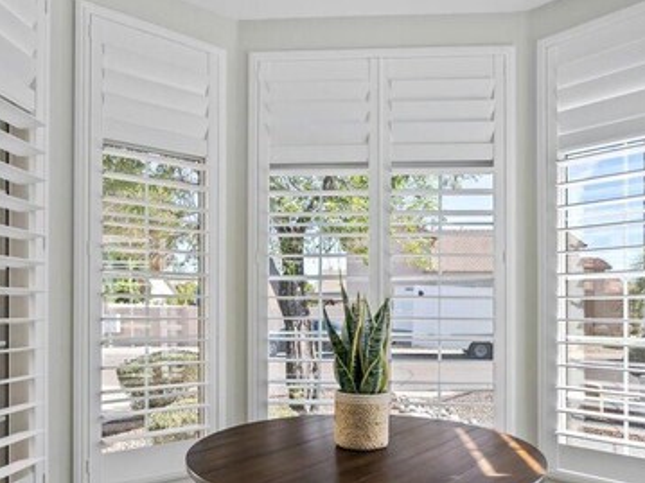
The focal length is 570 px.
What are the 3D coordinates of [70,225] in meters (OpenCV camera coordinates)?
(-1.07, -0.06, 2.51)

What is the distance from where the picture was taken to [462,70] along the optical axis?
2954mm

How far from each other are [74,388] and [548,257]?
2230 mm

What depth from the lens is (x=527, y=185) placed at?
9.37ft

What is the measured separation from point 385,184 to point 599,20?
1.21 metres

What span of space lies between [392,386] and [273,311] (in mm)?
709

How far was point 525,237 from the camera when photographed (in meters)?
2.82

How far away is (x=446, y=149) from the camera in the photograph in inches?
114

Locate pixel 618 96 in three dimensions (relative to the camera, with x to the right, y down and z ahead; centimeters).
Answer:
(132, -64, 258)

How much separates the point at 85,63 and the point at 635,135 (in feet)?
7.88

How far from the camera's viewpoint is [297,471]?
1.54 m

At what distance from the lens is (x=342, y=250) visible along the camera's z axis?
289 centimetres

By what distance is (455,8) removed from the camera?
2.93 m

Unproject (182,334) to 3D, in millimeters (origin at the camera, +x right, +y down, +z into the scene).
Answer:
(-665, 451, 2728)

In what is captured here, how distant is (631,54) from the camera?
2.56 meters

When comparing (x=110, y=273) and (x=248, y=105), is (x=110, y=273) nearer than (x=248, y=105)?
Yes

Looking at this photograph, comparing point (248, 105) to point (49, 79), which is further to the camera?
point (248, 105)

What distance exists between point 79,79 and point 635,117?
241 cm

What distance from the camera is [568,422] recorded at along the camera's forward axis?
2.58 m

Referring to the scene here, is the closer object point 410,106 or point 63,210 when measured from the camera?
point 63,210

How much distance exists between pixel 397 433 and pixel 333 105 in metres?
1.72
